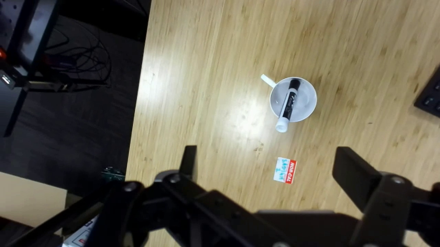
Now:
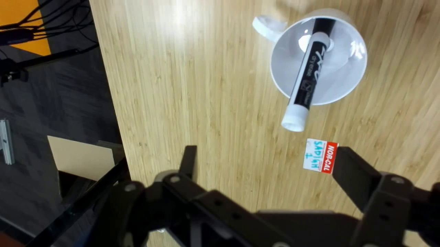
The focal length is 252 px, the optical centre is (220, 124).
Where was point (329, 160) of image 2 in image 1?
[290, 173]
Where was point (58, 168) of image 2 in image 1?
out of view
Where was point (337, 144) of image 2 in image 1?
[296, 162]
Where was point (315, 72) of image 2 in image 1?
[291, 105]
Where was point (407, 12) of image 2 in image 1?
[332, 87]
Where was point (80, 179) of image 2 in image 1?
[12, 225]
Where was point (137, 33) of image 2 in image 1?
[174, 75]
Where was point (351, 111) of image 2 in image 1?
[305, 139]
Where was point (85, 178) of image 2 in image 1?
[18, 224]
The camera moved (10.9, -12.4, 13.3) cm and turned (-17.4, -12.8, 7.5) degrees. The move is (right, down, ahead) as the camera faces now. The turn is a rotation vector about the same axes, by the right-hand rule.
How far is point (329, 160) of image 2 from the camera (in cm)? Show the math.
In image 1: (290, 173)
Lens distortion: small
With the camera's turn undone = (290, 173) rotated by (17.4, 12.8, -7.5) degrees = (357, 82)
Shift in y = 82 - 160 = -78 px
Pixels from centre = 82 - 124 = -42 px
Depth = (focal length * move down - pixels from centre * move ahead) / shift = (252 * (-12.4) - (-42) * 13.3) / (-78) = (-3124.8 - (-558.6)) / (-78) = -2566.2 / (-78) = 32.9 cm
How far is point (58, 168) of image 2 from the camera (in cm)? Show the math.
In image 1: out of view, so can't triangulate
Depth ≈ 141.0 cm
